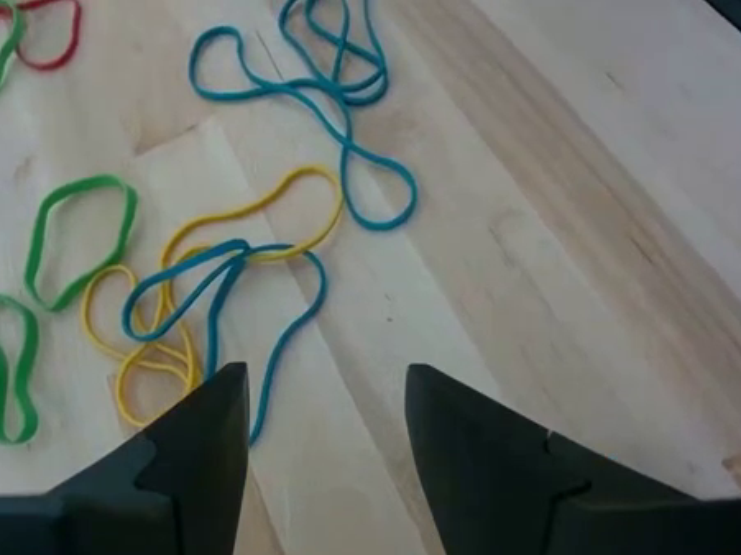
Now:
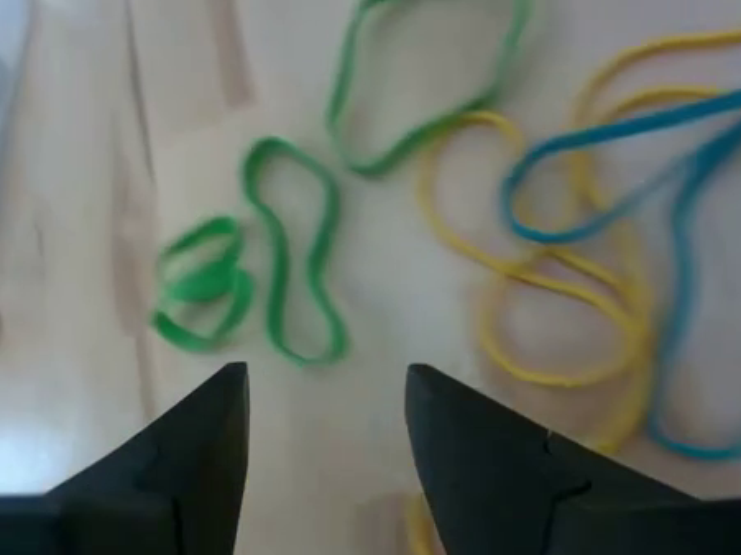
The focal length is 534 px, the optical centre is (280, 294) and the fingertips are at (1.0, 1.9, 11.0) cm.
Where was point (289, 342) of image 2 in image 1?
[5, 430]
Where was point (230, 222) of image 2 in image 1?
out of view
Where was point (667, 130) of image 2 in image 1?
[198, 267]
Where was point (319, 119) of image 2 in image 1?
[24, 276]
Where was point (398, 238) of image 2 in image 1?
[71, 350]
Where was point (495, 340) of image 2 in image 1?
[127, 406]
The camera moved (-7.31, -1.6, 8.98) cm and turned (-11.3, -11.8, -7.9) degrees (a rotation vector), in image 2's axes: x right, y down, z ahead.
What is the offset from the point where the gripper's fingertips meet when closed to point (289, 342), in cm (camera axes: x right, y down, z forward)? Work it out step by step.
Same point in image 1: (5, 430)
Lens distortion: small
With the camera's turn undone = (5, 430) rotated by (11.3, 11.8, 7.9) degrees = (130, 288)
Disparity in x = 130 - 289 = -159 px
Pixels from centre = 130 - 280 = -150 px
Depth = (focal length × move right - pixels from centre × move ahead) / disparity = (534 × (-7.31) - (-150) × 8.98) / (-159) = (-3903.54 - (-1347)) / (-159) = -2556.54 / (-159) = 16.1 cm
Right of the camera = (x - centre x) × depth / focal length = (289 - 280) × 16.1 / 534 = 0.3 cm
Down from the camera = (y - centre y) × depth / focal length = (342 - 294) × 16.1 / 534 = 1.4 cm
From the fingertips = (right, down, depth) - fingertips = (0.3, 1.4, 16.1) - (1.0, 1.9, 11.0) = (-0.7, -0.5, 5.1) cm
Between the fingers? no
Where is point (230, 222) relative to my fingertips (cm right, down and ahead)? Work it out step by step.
Same point in image 1: out of view, so can't triangulate
Depth ≈ 17.0 cm
Right of the camera = (x - centre x) × depth / focal length = (230 - 280) × 17.0 / 534 = -1.6 cm
Down from the camera = (y - centre y) × depth / focal length = (222 - 294) × 17.0 / 534 = -2.3 cm
From the fingertips = (right, down, depth) - fingertips = (-1.6, -2.3, 17.0) - (1.0, 1.9, 11.0) = (-2.6, -4.2, 6.0) cm
Between the fingers? no
